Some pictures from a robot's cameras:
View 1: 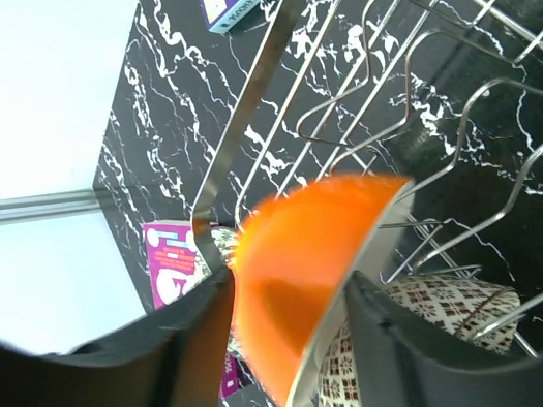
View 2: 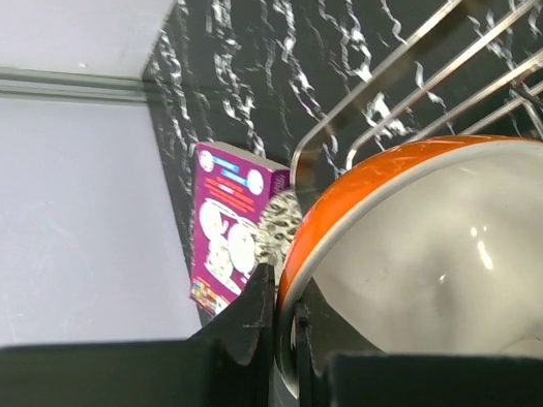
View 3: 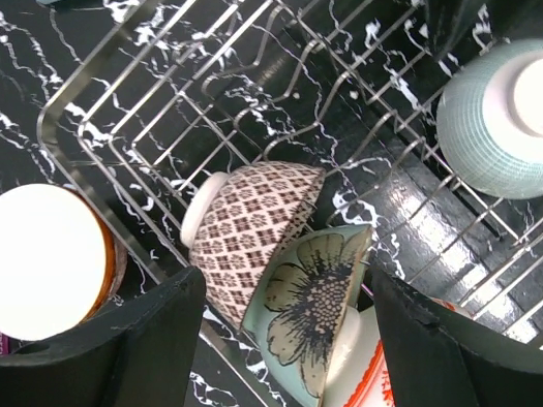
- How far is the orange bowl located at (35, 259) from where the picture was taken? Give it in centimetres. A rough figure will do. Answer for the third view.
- 31 centimetres
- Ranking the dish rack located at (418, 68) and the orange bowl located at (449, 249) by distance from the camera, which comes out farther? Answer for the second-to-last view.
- the dish rack
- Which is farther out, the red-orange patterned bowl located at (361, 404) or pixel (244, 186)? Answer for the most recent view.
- pixel (244, 186)
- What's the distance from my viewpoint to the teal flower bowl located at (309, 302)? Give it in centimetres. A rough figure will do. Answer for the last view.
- 20 centimetres
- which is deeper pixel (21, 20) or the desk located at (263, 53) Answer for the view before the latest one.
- pixel (21, 20)
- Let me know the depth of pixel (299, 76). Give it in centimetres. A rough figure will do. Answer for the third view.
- 35 centimetres
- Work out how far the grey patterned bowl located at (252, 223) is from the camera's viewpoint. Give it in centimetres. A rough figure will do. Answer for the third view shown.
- 21 centimetres
